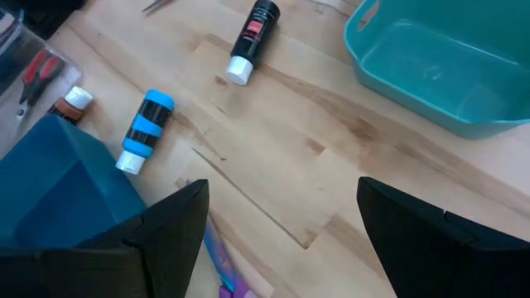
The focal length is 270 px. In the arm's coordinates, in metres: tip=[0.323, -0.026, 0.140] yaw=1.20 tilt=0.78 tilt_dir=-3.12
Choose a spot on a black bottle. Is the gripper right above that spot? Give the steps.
Black bottle: pixel (252, 40)
Going straight down, the gripper lands at: (335, 221)
Error right in the picture ≈ -0.069 m
Error up in the picture ≈ 0.194 m
Picture right, in the arm's axes = (cos(yaw), sin(yaw)) = (cos(1.20), sin(1.20)) = (0.362, 0.932)
Picture up, in the arm's axes = (-sin(yaw), cos(yaw)) = (-0.932, 0.362)
Move = error right × picture right + error up × picture up = -0.069 × (0.362, 0.932) + 0.194 × (-0.932, 0.362) = (-0.206, 0.006) m
Target = tip + move = (0.323, -0.026) + (-0.206, 0.006) = (0.117, -0.020) m
Distance to move = √((-0.206)² + 0.006²) = 0.206 m
Lined up (within 0.02 m)? 0.206 ≥ 0.02, so no
